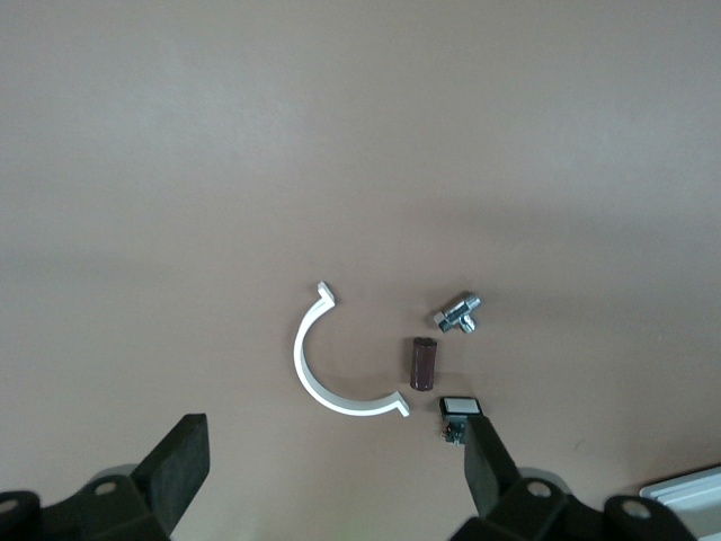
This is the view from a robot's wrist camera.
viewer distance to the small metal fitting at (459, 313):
52 centimeters
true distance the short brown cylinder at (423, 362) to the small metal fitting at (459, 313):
7 centimeters
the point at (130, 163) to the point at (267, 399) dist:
33 centimeters
